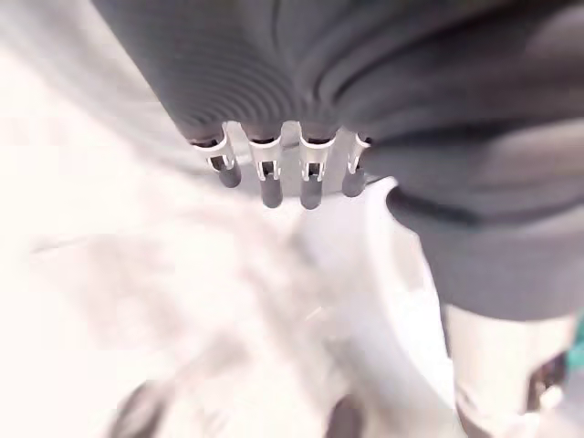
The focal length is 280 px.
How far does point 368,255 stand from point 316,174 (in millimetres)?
281

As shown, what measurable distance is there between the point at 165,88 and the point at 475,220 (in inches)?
3.28

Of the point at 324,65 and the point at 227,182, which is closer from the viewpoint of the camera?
the point at 324,65

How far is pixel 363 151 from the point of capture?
7.7 centimetres

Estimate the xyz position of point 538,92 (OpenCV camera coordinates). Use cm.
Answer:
(3.5, -2.1, 4.1)

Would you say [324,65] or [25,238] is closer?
[324,65]

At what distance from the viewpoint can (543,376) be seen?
6.7 cm

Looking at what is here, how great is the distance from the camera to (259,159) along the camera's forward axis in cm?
14.6

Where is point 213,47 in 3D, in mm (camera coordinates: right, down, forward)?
(-18, -41, 61)

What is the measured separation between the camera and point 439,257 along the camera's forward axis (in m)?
0.075

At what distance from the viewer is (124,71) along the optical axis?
28.8cm

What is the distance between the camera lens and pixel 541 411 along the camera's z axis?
2.75 inches

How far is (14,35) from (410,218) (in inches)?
18.36

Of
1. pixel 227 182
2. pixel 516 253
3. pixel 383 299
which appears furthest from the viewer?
pixel 383 299

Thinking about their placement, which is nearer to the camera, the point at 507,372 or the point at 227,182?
the point at 507,372

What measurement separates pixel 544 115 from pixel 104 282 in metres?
0.564

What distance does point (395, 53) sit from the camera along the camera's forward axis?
0.165 feet

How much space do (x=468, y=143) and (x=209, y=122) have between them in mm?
79

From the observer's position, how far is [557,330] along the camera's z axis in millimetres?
65

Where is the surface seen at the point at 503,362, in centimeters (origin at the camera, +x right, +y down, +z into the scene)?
(5.4, 3.3, 7.6)

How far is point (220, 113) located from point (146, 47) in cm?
2.9

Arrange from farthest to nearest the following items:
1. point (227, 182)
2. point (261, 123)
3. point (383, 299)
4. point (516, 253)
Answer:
point (383, 299) > point (227, 182) > point (261, 123) > point (516, 253)

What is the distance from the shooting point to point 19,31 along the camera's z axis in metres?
0.296
